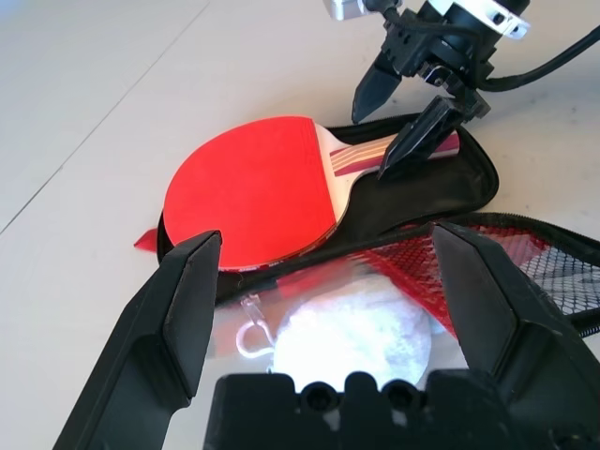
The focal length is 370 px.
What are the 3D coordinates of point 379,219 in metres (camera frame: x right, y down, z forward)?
(0.056, -0.005, 0.264)

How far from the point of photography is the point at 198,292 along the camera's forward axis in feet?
0.339

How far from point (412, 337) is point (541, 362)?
12.6 cm

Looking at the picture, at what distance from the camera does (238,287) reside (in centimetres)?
24.7

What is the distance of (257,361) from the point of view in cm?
22.5

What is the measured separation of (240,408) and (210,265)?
0.059 meters

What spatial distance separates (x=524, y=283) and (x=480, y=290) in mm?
11

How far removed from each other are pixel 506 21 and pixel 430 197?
114 mm

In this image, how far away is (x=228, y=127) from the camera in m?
0.362

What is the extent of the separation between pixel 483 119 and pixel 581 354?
0.897 feet

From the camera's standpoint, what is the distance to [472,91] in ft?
0.818

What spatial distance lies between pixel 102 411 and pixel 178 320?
0.084ft

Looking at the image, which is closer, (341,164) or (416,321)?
(416,321)

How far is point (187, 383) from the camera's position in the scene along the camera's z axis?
3.51 inches

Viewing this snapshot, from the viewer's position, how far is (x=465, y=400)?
6.0 centimetres

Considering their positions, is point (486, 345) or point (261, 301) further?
point (261, 301)

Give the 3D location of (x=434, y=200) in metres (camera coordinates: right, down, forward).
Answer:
(0.094, -0.019, 0.259)

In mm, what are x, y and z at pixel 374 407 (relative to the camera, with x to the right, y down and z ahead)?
(12, 30, 61)

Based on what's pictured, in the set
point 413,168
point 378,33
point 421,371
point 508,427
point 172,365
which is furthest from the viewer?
point 378,33

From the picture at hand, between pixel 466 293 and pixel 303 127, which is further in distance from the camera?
pixel 303 127

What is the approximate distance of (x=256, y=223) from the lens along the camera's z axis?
26.7 centimetres

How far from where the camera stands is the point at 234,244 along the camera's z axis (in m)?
0.260

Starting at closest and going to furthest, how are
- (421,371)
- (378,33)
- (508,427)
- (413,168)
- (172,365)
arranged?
(508,427) < (172,365) < (421,371) < (413,168) < (378,33)
